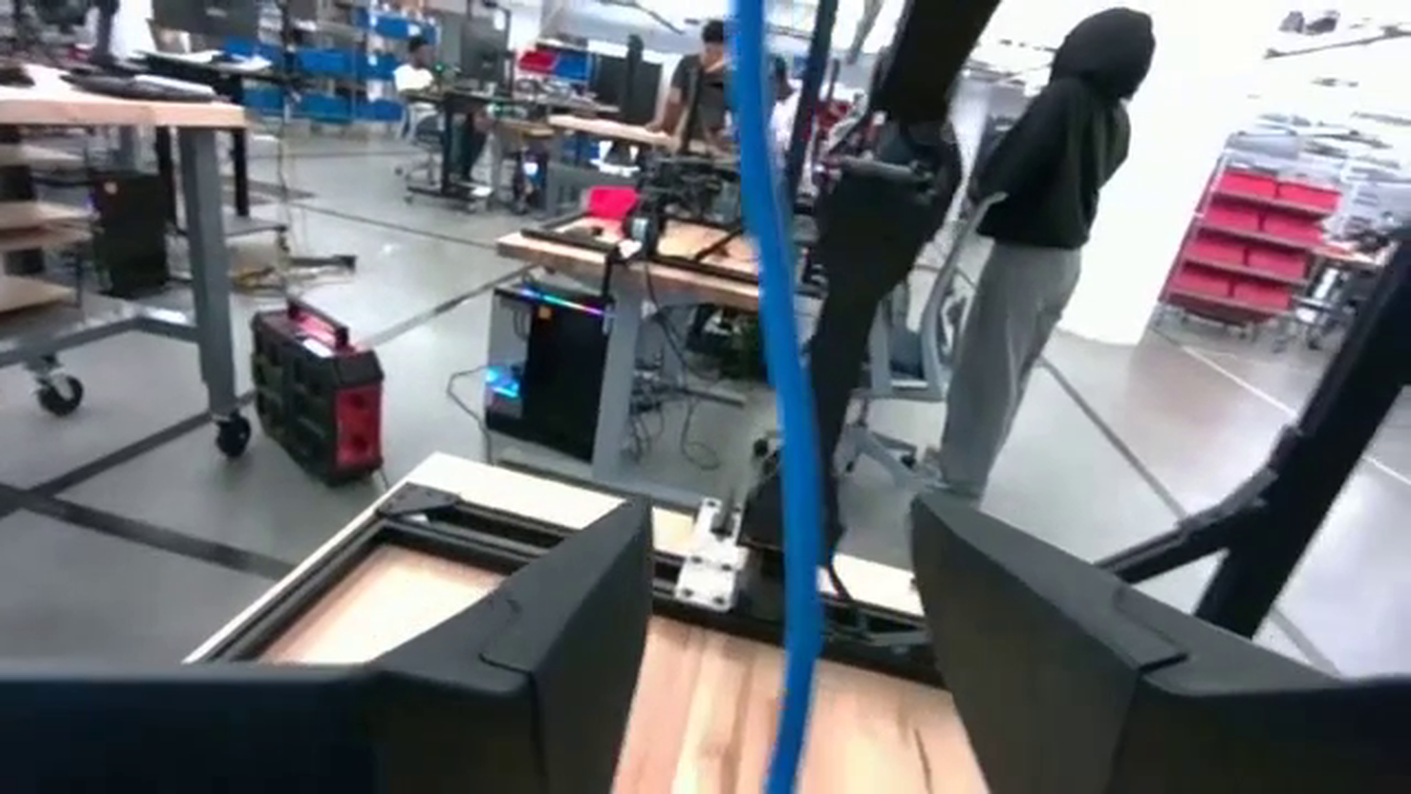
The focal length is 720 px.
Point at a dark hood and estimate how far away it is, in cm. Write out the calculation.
Location: (1105, 51)
Edge pixels: (1065, 37), (1148, 60)
Span in pixels = √((1148 − 1065)² + (60 − 37)²) = 86 px
Actual span ≈ 24.0 cm
Depth = focal length × actual span / span in pixels = 720 × 24.0 / 86 = 200.9 cm
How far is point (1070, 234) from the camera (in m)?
2.183
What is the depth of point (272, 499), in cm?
195.6
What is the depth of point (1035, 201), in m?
2.166
